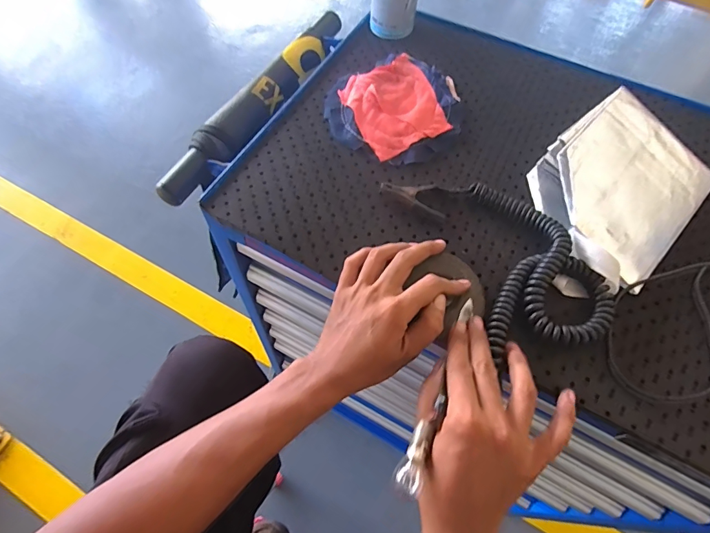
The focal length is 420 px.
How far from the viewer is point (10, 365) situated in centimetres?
148.5

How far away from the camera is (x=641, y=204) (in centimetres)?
46.3

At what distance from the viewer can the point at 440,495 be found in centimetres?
32.3

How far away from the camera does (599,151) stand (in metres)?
0.464

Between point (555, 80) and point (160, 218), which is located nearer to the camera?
point (555, 80)

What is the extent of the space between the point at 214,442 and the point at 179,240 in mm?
1607

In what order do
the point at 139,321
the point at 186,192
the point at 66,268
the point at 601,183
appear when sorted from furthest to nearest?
the point at 139,321
the point at 66,268
the point at 186,192
the point at 601,183

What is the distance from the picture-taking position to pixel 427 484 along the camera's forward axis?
1.097 feet

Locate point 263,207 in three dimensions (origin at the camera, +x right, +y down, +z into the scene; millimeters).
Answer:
(-102, -65, 455)

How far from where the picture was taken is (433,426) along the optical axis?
0.347 meters

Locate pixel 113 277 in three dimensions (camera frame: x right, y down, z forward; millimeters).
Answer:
(-922, 42, 1552)

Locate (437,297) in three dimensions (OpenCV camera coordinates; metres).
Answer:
(0.074, 0.028, 0.385)

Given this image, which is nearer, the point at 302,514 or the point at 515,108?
the point at 515,108

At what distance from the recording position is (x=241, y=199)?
1.527 feet

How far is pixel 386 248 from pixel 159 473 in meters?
0.277

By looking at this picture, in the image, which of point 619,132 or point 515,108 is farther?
point 515,108

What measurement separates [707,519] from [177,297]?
4.827 feet

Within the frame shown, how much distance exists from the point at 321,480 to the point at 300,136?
3.094 ft

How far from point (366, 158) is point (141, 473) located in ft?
1.284

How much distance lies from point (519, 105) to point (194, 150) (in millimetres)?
440

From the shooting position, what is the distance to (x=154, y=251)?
5.717 ft

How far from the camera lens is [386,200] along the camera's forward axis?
0.470 meters

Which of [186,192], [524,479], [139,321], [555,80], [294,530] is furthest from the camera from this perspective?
[139,321]
